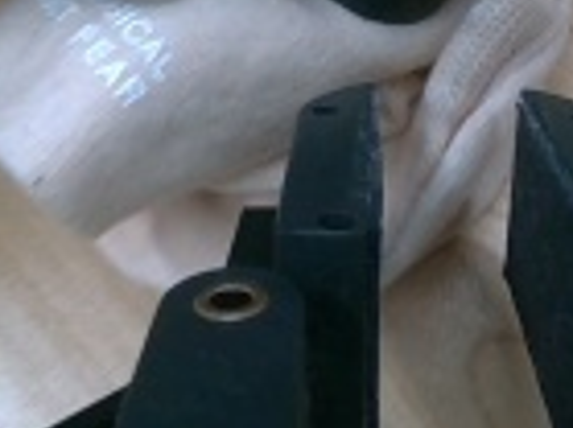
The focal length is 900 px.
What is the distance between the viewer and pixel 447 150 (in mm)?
100

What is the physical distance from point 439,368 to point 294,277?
0.050 meters

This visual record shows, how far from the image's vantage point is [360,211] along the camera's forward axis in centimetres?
7.2

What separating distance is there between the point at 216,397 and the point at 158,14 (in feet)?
0.183

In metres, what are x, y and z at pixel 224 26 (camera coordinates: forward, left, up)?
(0.101, 0.007, 0.021)

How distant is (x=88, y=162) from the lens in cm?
10.2

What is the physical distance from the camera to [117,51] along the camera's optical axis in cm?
10.1

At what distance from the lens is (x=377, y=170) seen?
85 mm

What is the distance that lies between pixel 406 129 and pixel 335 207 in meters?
0.032

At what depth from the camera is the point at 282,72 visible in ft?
0.339

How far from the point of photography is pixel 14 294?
0.422ft

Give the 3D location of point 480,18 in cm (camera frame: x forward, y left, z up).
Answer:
(9.6, -2.1, 2.2)

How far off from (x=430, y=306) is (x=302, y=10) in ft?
0.138

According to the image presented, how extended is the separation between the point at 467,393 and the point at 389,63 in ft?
0.141

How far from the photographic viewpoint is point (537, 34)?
100 millimetres

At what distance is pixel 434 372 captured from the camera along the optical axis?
0.114m

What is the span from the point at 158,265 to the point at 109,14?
0.121ft

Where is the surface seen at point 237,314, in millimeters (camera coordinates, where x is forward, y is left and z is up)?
(65, 3, -7)
